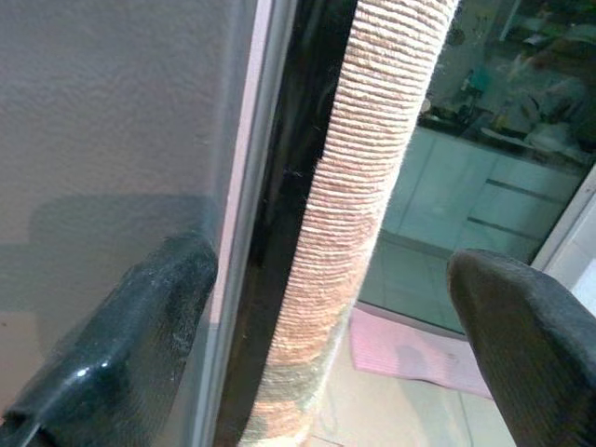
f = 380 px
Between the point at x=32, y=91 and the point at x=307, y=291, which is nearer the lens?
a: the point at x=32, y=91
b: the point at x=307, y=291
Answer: a: the point at x=32, y=91
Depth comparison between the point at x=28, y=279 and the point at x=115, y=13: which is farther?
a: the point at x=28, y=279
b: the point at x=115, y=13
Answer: a: the point at x=28, y=279
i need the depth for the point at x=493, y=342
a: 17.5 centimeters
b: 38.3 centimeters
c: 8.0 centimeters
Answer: c: 8.0 centimeters
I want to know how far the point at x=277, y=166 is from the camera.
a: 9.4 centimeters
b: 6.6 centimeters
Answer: a: 9.4 centimeters
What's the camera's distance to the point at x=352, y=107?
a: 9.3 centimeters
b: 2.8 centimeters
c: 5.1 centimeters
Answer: a: 9.3 centimeters
